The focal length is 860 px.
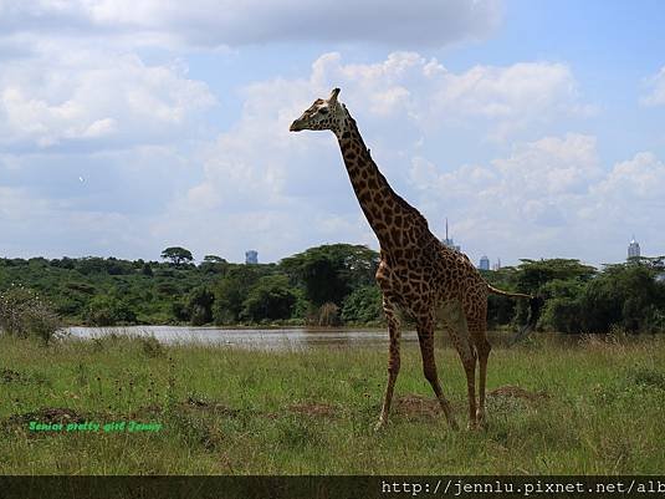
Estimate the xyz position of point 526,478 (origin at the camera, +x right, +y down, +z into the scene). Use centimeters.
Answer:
(133, 157, 594)

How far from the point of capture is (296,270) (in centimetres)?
5857

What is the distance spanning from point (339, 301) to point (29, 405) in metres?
45.8

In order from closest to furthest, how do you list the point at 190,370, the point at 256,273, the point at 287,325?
the point at 190,370, the point at 287,325, the point at 256,273

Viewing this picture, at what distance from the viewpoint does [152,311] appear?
183 ft

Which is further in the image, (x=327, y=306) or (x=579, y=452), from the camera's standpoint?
(x=327, y=306)

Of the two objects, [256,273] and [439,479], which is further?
[256,273]

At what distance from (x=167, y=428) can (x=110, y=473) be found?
148 cm

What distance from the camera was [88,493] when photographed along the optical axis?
548 centimetres

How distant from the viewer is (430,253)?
342 inches

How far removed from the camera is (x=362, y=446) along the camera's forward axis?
23.7 feet

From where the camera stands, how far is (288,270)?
197 ft

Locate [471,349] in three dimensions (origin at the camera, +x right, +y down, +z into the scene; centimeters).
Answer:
(148, 106, 918)

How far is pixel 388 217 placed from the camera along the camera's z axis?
867cm

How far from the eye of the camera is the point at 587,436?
705 centimetres

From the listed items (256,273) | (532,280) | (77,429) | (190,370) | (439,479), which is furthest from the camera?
(256,273)

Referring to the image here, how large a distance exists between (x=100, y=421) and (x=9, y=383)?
12.6ft

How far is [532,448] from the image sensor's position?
721 cm

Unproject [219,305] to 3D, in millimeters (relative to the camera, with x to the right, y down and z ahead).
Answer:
(-7454, 3687, 56798)

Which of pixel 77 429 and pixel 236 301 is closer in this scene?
pixel 77 429

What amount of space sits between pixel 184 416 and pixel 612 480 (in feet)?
12.0

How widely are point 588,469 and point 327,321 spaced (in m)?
42.6

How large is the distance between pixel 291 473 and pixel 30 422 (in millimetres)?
2942
